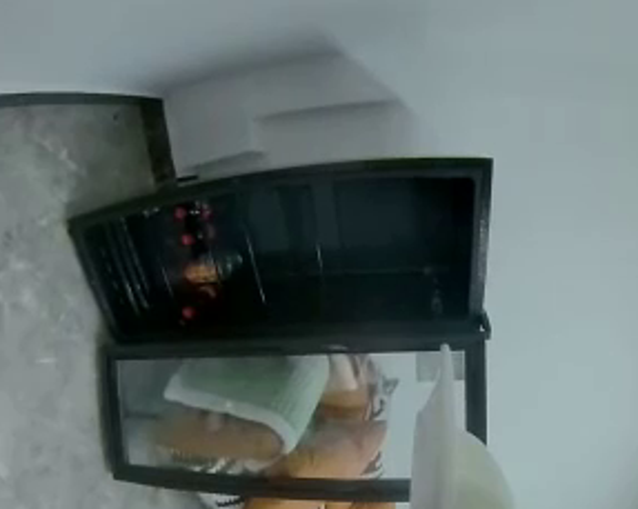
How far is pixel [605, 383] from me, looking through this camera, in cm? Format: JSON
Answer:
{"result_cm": 100.5}
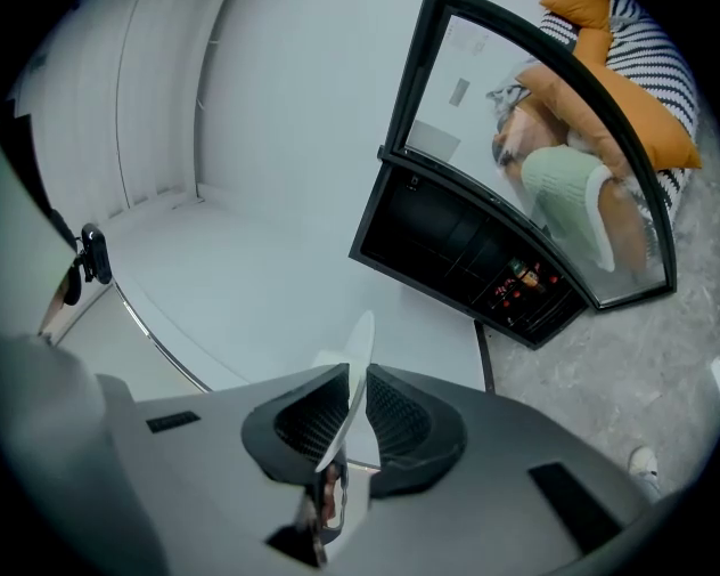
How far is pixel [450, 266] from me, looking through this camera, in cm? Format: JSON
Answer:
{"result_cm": 75.2}
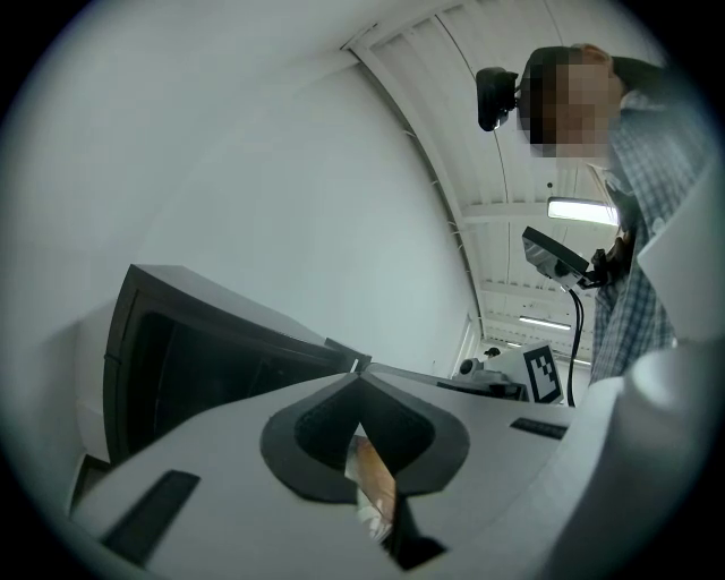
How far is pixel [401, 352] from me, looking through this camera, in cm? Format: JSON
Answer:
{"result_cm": 123.6}
